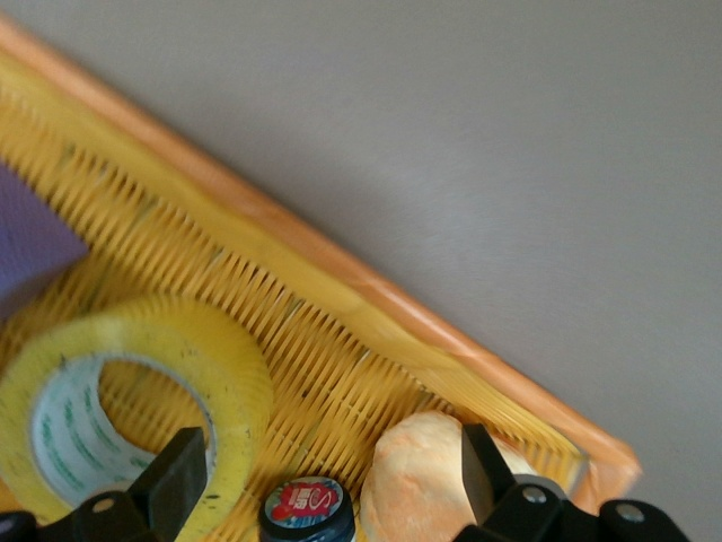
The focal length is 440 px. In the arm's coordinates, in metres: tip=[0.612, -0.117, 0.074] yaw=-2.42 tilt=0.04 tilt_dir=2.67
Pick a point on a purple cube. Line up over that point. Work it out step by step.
Purple cube: pixel (38, 247)
Where the gripper would land: (339, 369)
Gap right in the picture: about -0.130 m
Gap up in the picture: about 0.068 m
Picture right, in the arm's axes = (cos(yaw), sin(yaw)) = (cos(-2.42), sin(-2.42)) = (-0.751, -0.661)
Picture up, in the arm's axes = (-sin(yaw), cos(yaw)) = (0.661, -0.751)
Move = gap right * picture right + gap up * picture up = -0.130 * (-0.751, -0.661) + 0.068 * (0.661, -0.751) = (0.143, 0.035) m
Target = tip + move = (0.612, -0.117) + (0.143, 0.035) = (0.755, -0.082) m
Length of the move = sqrt(0.143^2 + 0.035^2) = 0.147 m
Lined up already (within 0.02 m)? 0.147 >= 0.02, so no
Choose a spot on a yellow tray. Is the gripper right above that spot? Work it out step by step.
Yellow tray: pixel (169, 223)
Where the gripper would land: (339, 369)
Gap right in the picture: about -0.081 m
Gap up in the picture: about 0.077 m
Picture right, in the arm's axes = (cos(yaw), sin(yaw)) = (cos(-2.42), sin(-2.42)) = (-0.751, -0.661)
Picture up, in the arm's axes = (-sin(yaw), cos(yaw)) = (0.661, -0.751)
Move = gap right * picture right + gap up * picture up = -0.081 * (-0.751, -0.661) + 0.077 * (0.661, -0.751) = (0.112, -0.004) m
Target = tip + move = (0.612, -0.117) + (0.112, -0.004) = (0.724, -0.121) m
Length of the move = sqrt(0.112^2 + (-0.004)^2) = 0.112 m
Lined up (within 0.02 m)? 0.112 >= 0.02, so no
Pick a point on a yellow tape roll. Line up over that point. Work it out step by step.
Yellow tape roll: pixel (63, 452)
Where the gripper would land: (339, 369)
Gap right in the picture: about -0.130 m
Gap up in the picture: about -0.028 m
Picture right, in the arm's axes = (cos(yaw), sin(yaw)) = (cos(-2.42), sin(-2.42)) = (-0.751, -0.661)
Picture up, in the arm's axes = (-sin(yaw), cos(yaw)) = (0.661, -0.751)
Move = gap right * picture right + gap up * picture up = -0.130 * (-0.751, -0.661) + (-0.028) * (0.661, -0.751) = (0.079, 0.107) m
Target = tip + move = (0.612, -0.117) + (0.079, 0.107) = (0.691, -0.010) m
Length of the move = sqrt(0.079^2 + 0.107^2) = 0.133 m
Lined up already (within 0.02 m)? 0.133 >= 0.02, so no
